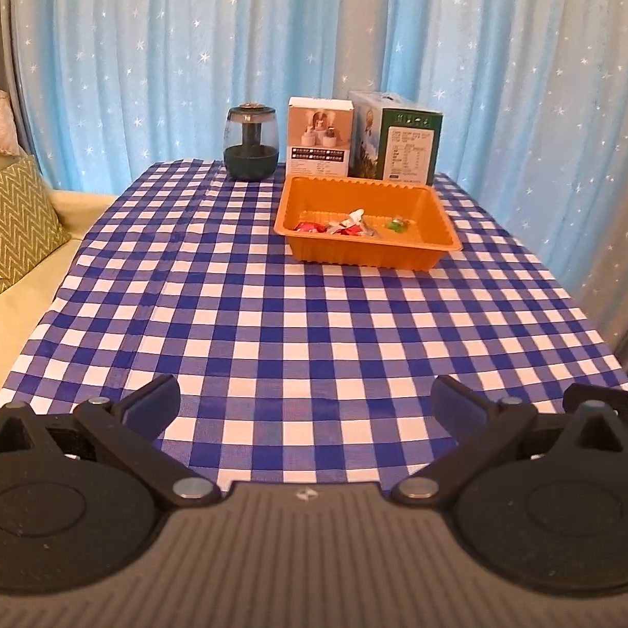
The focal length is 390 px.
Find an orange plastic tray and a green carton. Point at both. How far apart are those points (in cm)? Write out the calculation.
Orange plastic tray: at (309, 199), depth ≈ 69.3 cm
Green carton: at (394, 145), depth ≈ 68.6 cm
Offset across the image ≈ 19.6 cm
Depth offset = 69.3 − 68.6 = 0.7 cm
Straight-line distance = √(offset across the image² + depth offset²) = √(19.6² + 0.7²) = 19.6 cm
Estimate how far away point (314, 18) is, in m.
0.894
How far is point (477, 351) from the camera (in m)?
0.439
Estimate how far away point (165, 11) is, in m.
0.880
